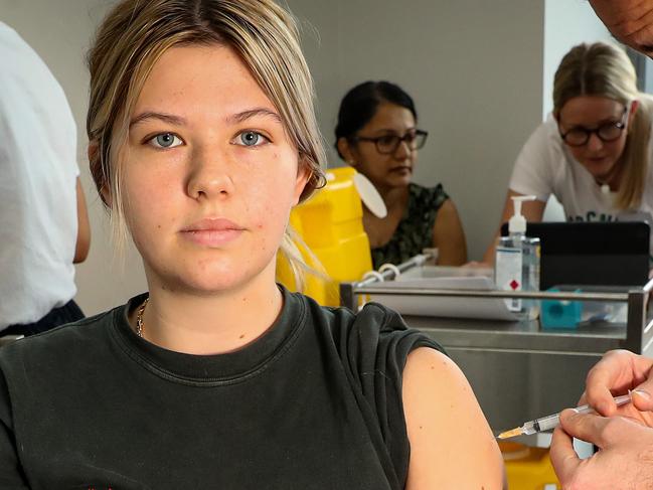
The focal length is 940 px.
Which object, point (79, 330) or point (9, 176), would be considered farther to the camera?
point (9, 176)

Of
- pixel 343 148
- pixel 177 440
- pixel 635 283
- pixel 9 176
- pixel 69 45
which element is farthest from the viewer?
pixel 343 148

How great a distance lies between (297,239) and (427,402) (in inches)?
21.7

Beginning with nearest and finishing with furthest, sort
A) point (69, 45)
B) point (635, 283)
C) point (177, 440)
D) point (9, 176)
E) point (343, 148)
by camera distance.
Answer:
1. point (177, 440)
2. point (9, 176)
3. point (635, 283)
4. point (69, 45)
5. point (343, 148)

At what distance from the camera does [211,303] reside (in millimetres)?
1113

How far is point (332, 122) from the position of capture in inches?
153

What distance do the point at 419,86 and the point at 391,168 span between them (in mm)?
525

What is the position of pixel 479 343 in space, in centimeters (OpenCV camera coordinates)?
(33, 21, 200)

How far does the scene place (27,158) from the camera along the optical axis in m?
1.69

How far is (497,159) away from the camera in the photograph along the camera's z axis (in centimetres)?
367

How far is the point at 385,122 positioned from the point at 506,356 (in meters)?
1.57

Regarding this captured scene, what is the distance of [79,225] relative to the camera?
1.99 meters

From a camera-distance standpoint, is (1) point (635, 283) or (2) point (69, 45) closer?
(1) point (635, 283)

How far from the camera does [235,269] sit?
107cm

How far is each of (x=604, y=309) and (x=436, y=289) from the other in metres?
0.39

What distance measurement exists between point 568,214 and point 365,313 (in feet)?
7.01

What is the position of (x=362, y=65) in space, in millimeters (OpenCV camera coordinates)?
(146, -720, 3773)

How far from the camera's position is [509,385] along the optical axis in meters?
1.99

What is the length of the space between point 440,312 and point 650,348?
0.46m

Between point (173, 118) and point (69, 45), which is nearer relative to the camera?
point (173, 118)

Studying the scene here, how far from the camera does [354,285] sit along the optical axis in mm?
2043

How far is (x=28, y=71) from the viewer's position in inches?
66.6

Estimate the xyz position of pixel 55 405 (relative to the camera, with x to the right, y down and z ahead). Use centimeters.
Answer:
(-31, 18, 106)
